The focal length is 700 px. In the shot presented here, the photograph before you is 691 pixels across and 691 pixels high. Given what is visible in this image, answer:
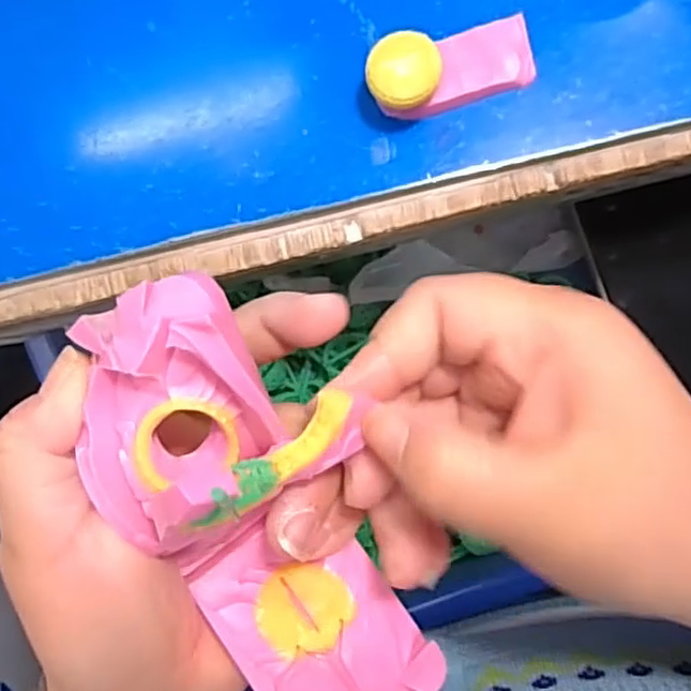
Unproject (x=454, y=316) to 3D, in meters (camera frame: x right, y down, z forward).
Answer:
(0.025, -0.006, 0.172)

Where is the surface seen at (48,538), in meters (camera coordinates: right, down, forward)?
(-0.070, 0.046, 0.158)

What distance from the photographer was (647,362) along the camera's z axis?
0.547 ft

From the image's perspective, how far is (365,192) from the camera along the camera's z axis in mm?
218

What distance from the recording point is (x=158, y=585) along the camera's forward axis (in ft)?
0.56

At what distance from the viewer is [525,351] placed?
16.6cm

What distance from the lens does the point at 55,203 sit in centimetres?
22.7

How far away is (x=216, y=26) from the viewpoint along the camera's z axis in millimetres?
229

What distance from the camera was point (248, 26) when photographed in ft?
0.75

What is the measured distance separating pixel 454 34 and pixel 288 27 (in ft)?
0.17

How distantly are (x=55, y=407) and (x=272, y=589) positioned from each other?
7.7cm

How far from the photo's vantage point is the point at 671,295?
1.092 feet

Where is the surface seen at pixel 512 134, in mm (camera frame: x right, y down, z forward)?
(48, -61, 215)

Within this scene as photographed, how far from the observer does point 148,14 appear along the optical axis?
0.23 metres
